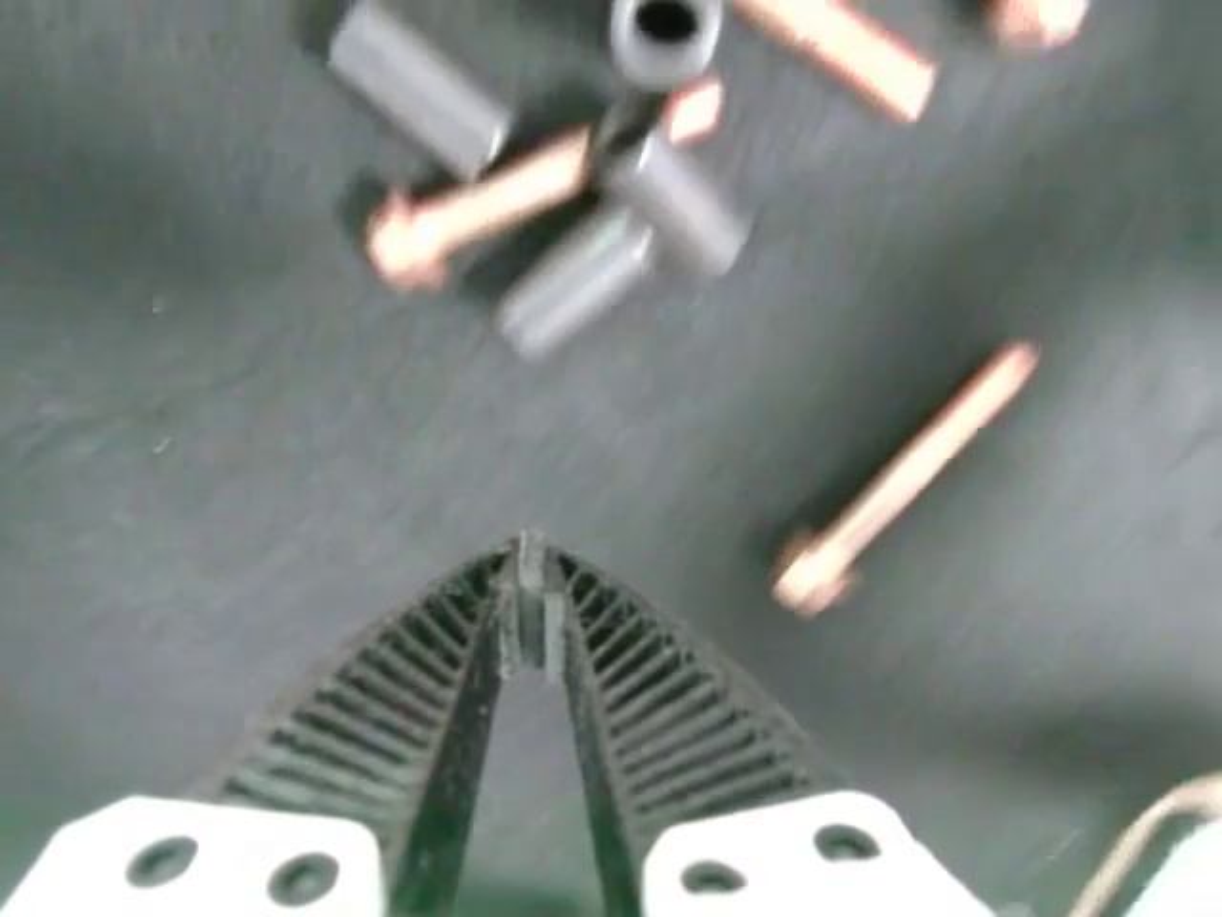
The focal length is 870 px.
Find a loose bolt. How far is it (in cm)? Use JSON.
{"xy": [907, 480], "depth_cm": 19.4}
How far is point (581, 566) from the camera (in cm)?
11.9
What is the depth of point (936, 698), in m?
0.227
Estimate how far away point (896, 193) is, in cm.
16.7
